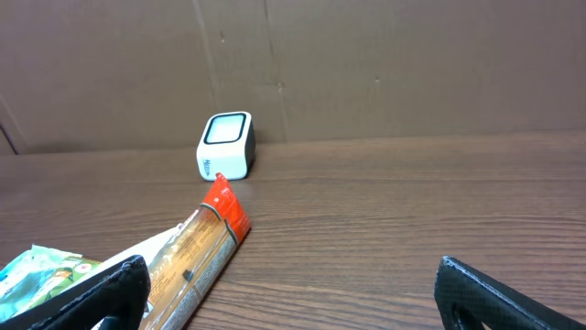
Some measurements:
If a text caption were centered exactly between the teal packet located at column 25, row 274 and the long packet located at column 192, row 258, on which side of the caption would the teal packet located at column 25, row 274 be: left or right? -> left
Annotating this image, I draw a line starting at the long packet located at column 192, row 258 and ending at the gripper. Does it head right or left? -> right
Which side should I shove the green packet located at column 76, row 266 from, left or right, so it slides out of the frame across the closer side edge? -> right
